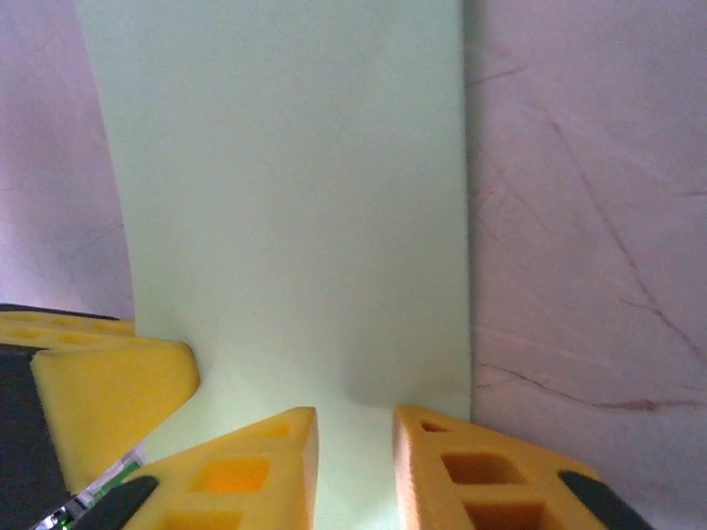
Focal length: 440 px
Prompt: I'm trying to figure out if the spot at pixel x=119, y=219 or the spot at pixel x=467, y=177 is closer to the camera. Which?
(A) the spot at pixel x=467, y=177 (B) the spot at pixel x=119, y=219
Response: (A)

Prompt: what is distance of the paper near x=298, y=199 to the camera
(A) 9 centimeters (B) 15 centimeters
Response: (A)

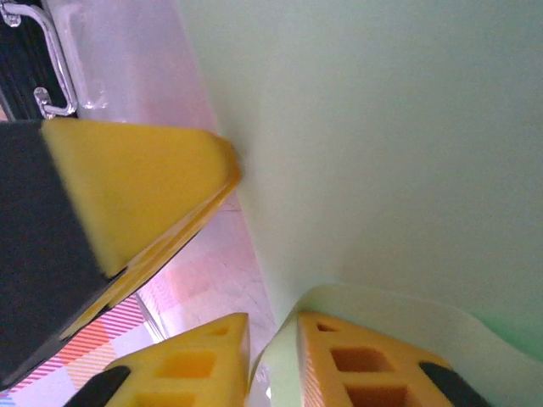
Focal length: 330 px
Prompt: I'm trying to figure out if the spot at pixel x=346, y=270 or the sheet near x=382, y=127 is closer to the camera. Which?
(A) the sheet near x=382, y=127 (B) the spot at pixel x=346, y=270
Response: (A)

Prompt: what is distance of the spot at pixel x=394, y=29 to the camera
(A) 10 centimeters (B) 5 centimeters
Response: (B)

